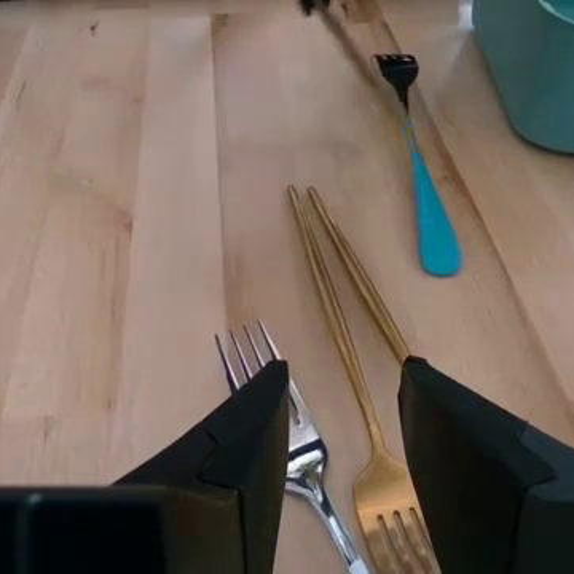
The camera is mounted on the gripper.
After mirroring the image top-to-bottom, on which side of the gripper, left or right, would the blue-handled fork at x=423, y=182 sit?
right
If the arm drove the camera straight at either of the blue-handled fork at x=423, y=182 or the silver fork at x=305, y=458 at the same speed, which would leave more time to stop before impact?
the blue-handled fork
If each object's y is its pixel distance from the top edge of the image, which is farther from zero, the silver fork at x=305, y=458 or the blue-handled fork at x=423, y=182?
the silver fork
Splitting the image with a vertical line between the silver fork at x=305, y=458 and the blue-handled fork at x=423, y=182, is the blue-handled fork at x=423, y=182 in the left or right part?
right
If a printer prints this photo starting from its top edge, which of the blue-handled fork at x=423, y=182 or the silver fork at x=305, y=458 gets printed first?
the blue-handled fork
